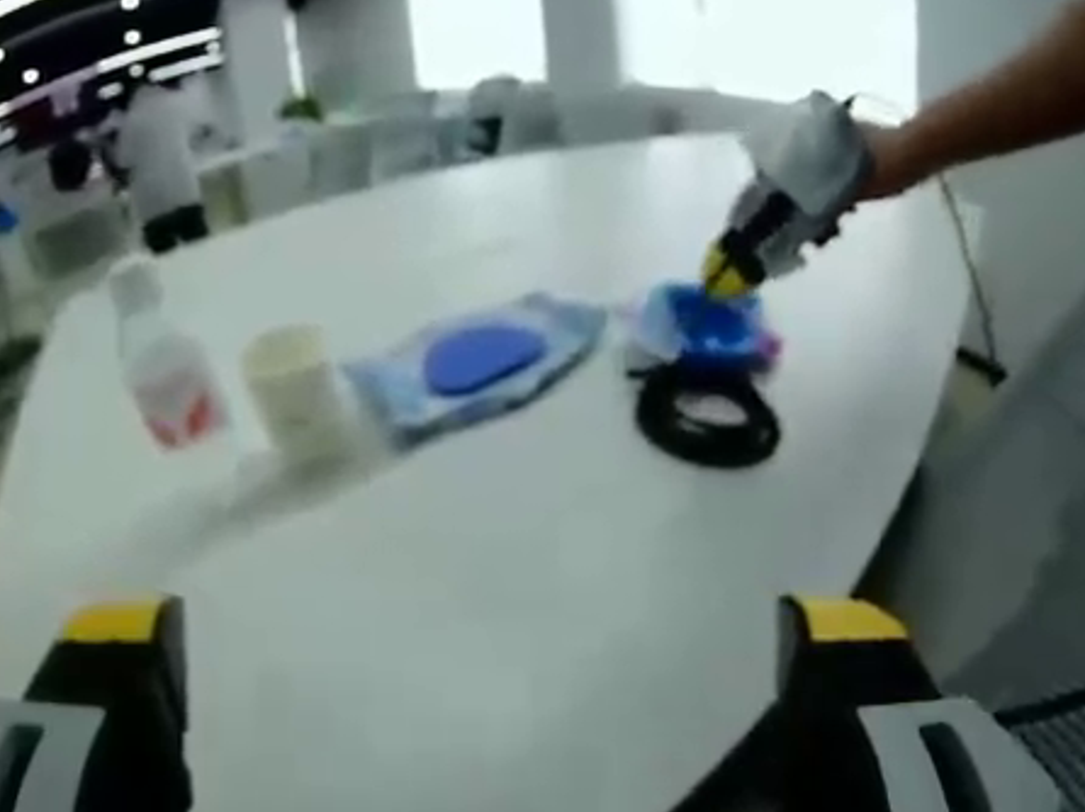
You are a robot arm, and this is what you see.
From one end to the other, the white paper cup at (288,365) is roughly 10 cm.
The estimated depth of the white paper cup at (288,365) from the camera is 32 cm.
